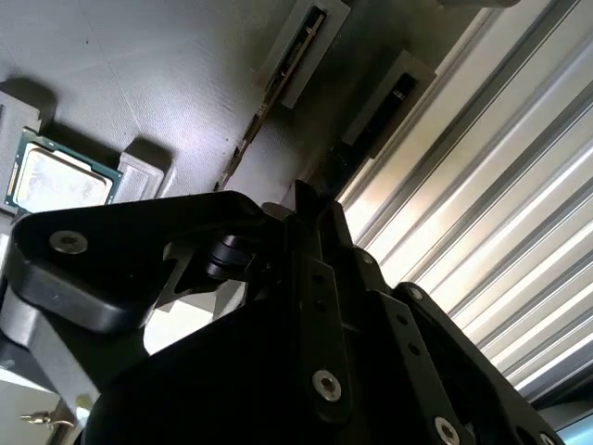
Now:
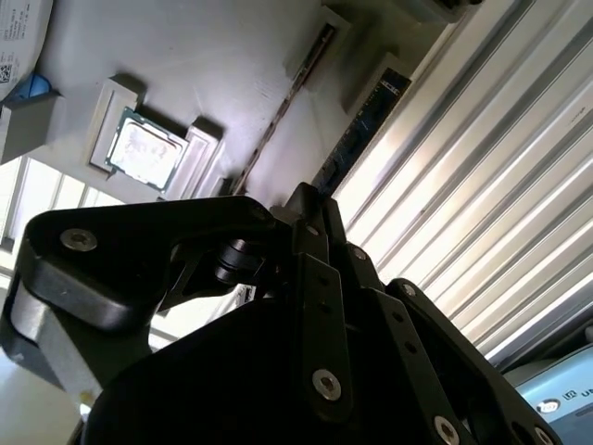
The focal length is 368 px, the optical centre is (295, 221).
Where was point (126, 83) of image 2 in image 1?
[23, 94]
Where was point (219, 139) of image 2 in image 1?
[165, 169]
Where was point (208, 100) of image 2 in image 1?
[146, 114]
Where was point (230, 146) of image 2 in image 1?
[182, 177]
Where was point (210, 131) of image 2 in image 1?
[153, 159]
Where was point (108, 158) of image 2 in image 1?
[10, 197]
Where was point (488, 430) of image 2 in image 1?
on the gripper
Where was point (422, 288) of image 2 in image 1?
hidden
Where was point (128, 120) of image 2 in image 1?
[30, 145]
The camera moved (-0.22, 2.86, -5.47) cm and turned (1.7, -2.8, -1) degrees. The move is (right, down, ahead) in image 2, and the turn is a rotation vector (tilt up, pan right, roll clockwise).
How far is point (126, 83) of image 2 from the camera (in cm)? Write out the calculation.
Same point in image 1: (23, 94)
Lens distortion: small
With the camera's turn undone = (23, 94) rotated by (-1.7, 2.8, 1) degrees = (54, 106)
Disparity in x = 54 − 126 = -72 px
Pixels from centre = 54 − 295 = -241 px
Depth = (focal length × move right − pixels from centre × move ahead) / disparity = (368 × (-0.22) − (-241) × (-5.47)) / (-72) = (-80.96 − 1318.27) / (-72) = -1399.23 / (-72) = 19.4 cm
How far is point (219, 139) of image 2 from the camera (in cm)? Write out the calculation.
Same point in image 1: (165, 169)
Lens distortion: small
With the camera's turn undone = (165, 169) rotated by (-1.7, 2.8, 1) degrees = (186, 179)
Disparity in y = 179 − 139 = 40 px
Pixels from centre = 179 − 221 = -42 px
Depth = (focal length × move down − pixels from centre × move ahead) / disparity = (368 × 2.86 − (-42) × (-5.47)) / 40 = (1052.48 − 229.74) / 40 = 822.74 / 40 = 20.6 cm
